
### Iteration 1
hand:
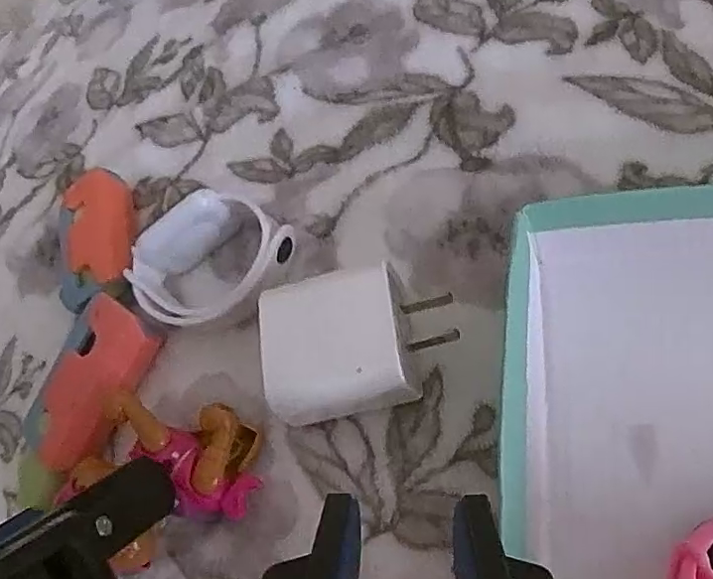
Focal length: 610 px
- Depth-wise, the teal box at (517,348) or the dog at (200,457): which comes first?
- The teal box
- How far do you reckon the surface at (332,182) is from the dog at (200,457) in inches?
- 4.4 inches
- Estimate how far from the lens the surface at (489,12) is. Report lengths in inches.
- 9.5 inches

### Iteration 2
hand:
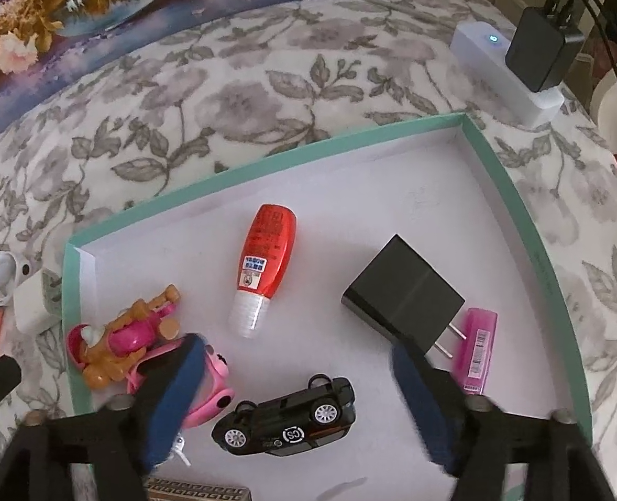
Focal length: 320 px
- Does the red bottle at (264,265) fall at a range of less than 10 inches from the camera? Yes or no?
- Yes
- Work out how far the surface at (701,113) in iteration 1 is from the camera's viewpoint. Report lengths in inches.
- 7.3 inches
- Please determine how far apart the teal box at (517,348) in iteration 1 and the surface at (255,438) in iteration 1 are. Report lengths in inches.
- 3.6 inches
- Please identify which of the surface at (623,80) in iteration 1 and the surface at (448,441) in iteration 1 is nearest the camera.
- The surface at (448,441) in iteration 1
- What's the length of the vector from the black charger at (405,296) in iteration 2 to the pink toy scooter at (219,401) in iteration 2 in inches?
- 4.1 inches
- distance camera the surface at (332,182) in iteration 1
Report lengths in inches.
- 9.1 inches
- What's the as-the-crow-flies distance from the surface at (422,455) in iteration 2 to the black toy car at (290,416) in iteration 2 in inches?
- 3.2 inches
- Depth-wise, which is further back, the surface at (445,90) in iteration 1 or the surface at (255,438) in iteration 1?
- The surface at (445,90) in iteration 1
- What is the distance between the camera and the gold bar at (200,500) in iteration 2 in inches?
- 5.0 inches
